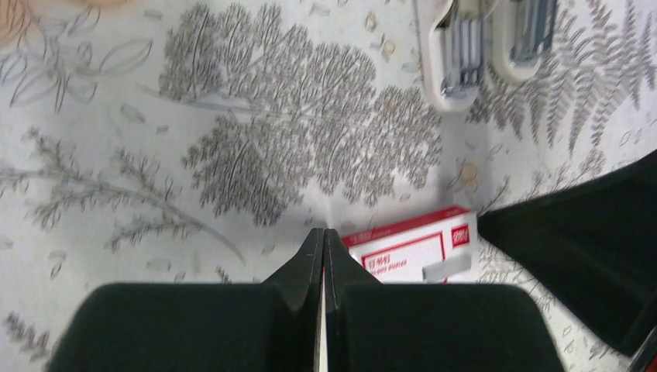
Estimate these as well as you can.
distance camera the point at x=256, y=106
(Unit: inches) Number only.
5.4
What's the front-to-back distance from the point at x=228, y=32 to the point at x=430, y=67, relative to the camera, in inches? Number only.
1.0
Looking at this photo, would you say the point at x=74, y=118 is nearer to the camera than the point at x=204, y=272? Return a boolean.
true
